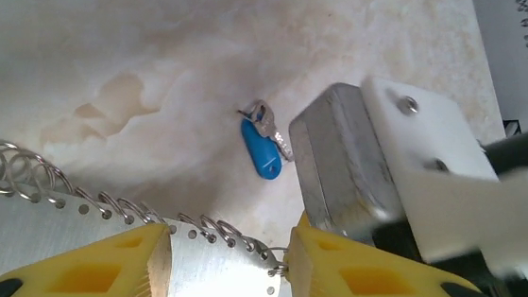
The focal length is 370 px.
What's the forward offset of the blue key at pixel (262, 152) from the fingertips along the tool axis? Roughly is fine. approx. 14cm
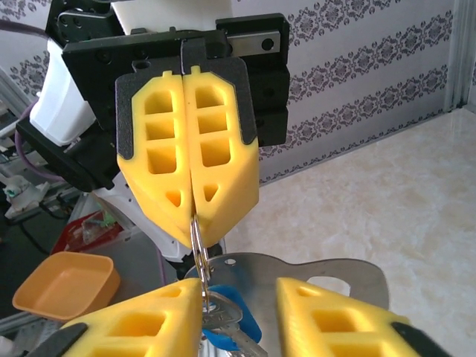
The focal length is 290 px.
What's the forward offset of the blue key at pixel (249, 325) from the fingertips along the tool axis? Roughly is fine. approx. 1cm
